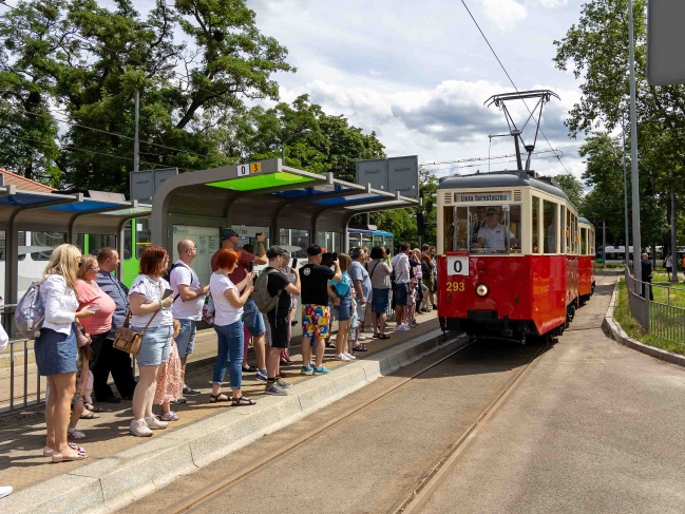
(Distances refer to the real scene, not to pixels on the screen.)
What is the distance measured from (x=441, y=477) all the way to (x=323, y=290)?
157 inches

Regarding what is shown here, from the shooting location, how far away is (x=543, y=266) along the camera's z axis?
1156 cm

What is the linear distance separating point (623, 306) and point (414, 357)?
10660 millimetres

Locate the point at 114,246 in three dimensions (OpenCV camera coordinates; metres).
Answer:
(-5.36, -0.25, 16.62)

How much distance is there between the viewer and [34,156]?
3633 centimetres

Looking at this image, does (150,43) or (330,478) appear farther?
(150,43)

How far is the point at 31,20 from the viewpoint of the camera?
3548 centimetres

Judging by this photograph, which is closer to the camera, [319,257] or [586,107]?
[319,257]

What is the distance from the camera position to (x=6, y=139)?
35.7m

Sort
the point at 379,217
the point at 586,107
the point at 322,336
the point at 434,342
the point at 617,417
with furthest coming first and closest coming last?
the point at 379,217 → the point at 586,107 → the point at 434,342 → the point at 322,336 → the point at 617,417

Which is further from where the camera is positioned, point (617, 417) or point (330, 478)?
point (617, 417)

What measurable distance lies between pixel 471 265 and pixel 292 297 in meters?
3.74

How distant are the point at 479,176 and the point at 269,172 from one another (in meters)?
3.99

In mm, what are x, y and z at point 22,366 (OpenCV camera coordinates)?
(-3490, 1199, 7784)

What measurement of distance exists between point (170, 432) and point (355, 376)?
3.52m

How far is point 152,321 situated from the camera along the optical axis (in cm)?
631

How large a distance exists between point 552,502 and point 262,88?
3044 cm

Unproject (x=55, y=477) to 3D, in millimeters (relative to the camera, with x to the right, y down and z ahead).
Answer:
(-2037, 1569, 5062)

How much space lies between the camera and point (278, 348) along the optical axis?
26.9 feet

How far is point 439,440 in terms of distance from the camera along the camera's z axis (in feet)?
21.4

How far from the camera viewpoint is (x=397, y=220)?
2083 inches

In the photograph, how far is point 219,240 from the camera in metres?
12.1

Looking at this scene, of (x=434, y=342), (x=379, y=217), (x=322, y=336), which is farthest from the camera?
(x=379, y=217)
